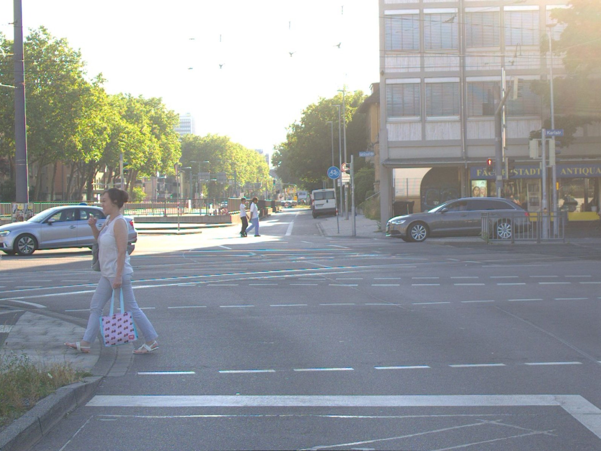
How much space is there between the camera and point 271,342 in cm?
1334

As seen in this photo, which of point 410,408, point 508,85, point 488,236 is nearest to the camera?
point 410,408

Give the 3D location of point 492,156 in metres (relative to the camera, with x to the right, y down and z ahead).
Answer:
(8.61, -3.09, 57.77)

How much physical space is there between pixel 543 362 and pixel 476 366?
73cm

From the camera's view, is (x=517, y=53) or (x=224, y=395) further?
(x=517, y=53)

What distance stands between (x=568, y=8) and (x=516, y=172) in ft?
25.5

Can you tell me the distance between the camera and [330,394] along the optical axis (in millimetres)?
9963

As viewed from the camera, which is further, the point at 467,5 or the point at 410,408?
the point at 467,5

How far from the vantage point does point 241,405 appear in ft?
31.2

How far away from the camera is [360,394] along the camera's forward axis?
9.94 meters

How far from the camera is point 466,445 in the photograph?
7.96 m

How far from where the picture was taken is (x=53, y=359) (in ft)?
39.3

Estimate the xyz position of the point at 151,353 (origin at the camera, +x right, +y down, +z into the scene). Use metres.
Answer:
(-1.43, 1.22, 12.38)

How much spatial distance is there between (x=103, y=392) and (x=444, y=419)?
2748 mm

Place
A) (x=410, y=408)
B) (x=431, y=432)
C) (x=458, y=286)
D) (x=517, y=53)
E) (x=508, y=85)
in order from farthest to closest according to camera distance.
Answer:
(x=517, y=53) > (x=508, y=85) > (x=458, y=286) > (x=410, y=408) > (x=431, y=432)

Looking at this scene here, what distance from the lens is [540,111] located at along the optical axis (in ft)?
189

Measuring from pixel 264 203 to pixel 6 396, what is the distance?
47.2 meters

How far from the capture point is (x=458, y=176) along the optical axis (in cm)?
6240

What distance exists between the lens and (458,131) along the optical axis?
57.9 meters

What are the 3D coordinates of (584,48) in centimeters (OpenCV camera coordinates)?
(1187, -735, 5373)

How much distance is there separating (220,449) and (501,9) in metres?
51.8

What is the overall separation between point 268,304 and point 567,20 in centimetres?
4223

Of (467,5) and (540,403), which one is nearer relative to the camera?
(540,403)
